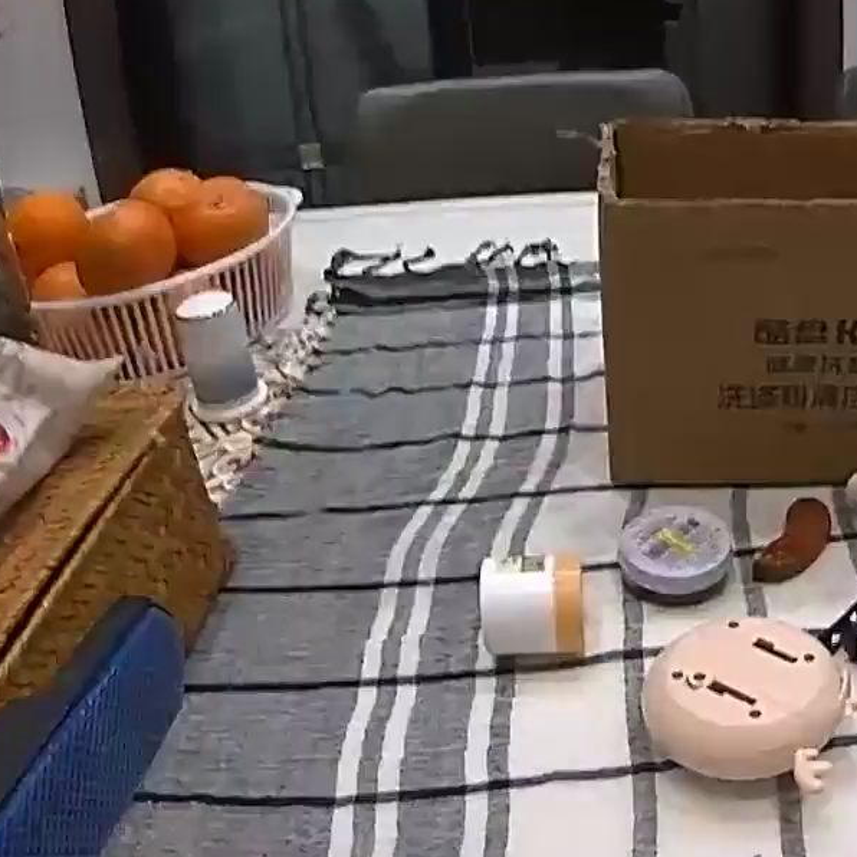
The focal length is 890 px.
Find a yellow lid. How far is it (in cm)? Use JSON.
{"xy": [570, 607], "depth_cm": 32.8}
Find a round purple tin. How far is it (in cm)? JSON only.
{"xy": [673, 555], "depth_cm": 36.9}
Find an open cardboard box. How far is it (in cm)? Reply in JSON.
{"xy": [841, 325], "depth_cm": 38.0}
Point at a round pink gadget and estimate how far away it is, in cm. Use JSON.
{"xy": [748, 699], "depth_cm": 27.7}
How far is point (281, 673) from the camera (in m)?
0.342
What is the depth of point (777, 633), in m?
0.303
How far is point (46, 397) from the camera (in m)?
0.311
